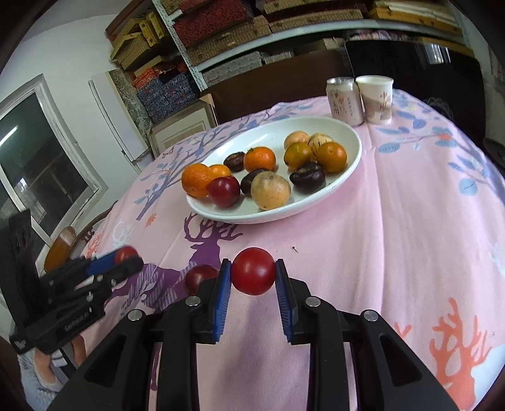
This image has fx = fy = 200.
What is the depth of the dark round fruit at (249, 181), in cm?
26.0
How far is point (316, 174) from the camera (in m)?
0.198
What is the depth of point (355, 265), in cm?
14.2
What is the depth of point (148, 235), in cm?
29.8
